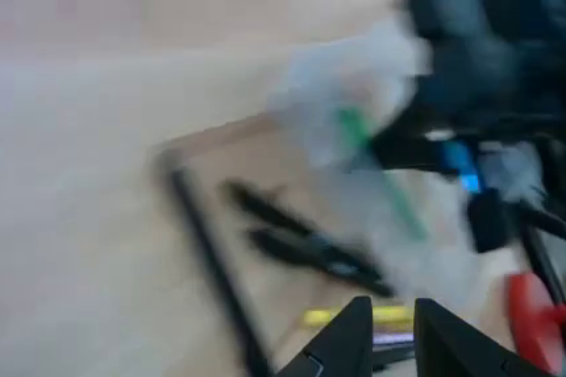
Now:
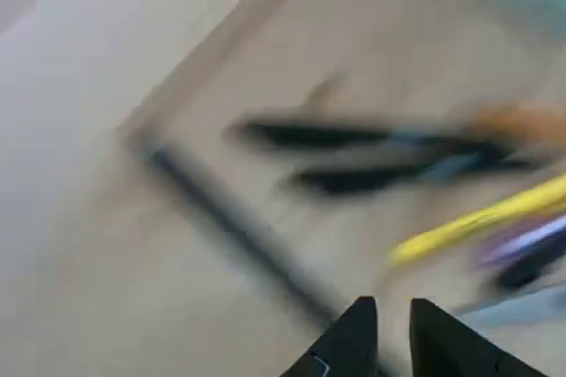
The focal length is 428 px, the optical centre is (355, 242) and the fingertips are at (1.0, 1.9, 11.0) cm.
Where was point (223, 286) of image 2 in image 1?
[190, 291]
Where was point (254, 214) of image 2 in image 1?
[222, 244]
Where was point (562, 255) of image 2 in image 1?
[398, 361]
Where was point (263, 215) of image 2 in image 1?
[227, 247]
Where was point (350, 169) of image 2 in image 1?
[286, 242]
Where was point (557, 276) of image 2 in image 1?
[395, 375]
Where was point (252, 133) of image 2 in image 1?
[233, 193]
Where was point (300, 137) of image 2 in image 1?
[259, 211]
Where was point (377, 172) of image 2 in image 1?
[300, 252]
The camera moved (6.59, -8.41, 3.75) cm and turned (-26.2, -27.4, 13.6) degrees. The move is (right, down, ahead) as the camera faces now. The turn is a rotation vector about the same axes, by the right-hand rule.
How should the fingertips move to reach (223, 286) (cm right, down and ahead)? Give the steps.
Match in image 1: (190, 291)
Lens distortion: small
Without the rotation = (190, 291) rotated by (26.2, 27.4, -13.6) degrees = (394, 103)
Parallax in y = 103 - 286 = -183 px
Pixels from centre = 103 - 242 = -139 px
Depth = (focal length · move down - pixels from centre · move ahead) / parallax = (428 · (-8.41) - (-139) · 3.75) / (-183) = (-3599.48 - (-521.25)) / (-183) = -3078.23 / (-183) = 16.8 cm
Right of the camera = (x - centre x) · depth / focal length = (223 - 355) · 16.8 / 428 = -5.2 cm
Down from the camera = (y - centre y) · depth / focal length = (286 - 242) · 16.8 / 428 = 1.7 cm
Offset = (right, down, depth) - fingertips = (-5.2, 1.7, 16.8) - (1.0, 1.9, 11.0) = (-6.2, -0.2, 5.8) cm
Would closing now pinch that exact spot? no
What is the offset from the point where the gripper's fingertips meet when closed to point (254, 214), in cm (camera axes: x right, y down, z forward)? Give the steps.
Match in image 1: (222, 244)
Lens distortion: small
Without the rotation = (222, 244) rotated by (26.2, 27.4, -13.6) degrees = (410, 45)
Parallax in y = 45 - 214 = -169 px
Pixels from centre = 45 - 242 = -197 px
Depth = (focal length · move down - pixels from centre · move ahead) / parallax = (428 · (-8.41) - (-197) · 3.75) / (-169) = (-3599.48 - (-738.75)) / (-169) = -2860.73 / (-169) = 16.9 cm
Right of the camera = (x - centre x) · depth / focal length = (254 - 355) · 16.9 / 428 = -4.0 cm
Down from the camera = (y - centre y) · depth / focal length = (214 - 242) · 16.9 / 428 = -1.1 cm
Offset = (right, down, depth) - fingertips = (-4.0, -1.1, 16.9) - (1.0, 1.9, 11.0) = (-5.0, -3.0, 5.9) cm
Would closing now pinch that exact spot? no
